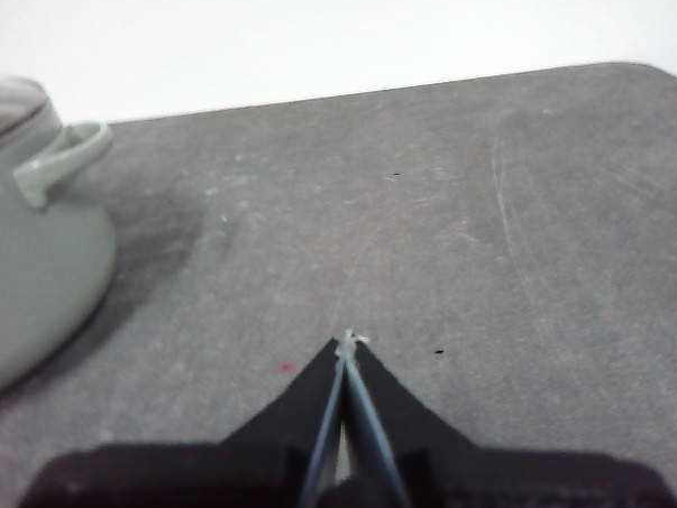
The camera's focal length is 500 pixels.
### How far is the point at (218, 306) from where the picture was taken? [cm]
34.8

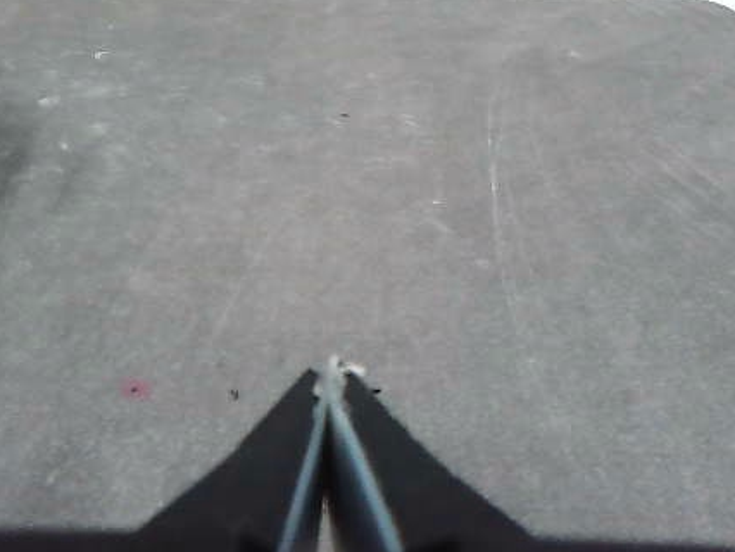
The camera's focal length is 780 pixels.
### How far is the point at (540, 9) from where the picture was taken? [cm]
68.5

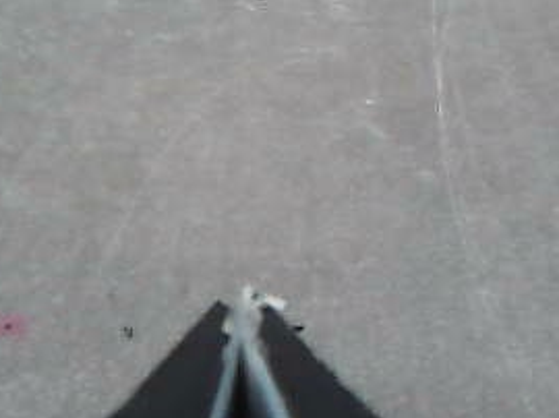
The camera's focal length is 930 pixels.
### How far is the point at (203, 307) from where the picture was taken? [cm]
29.9

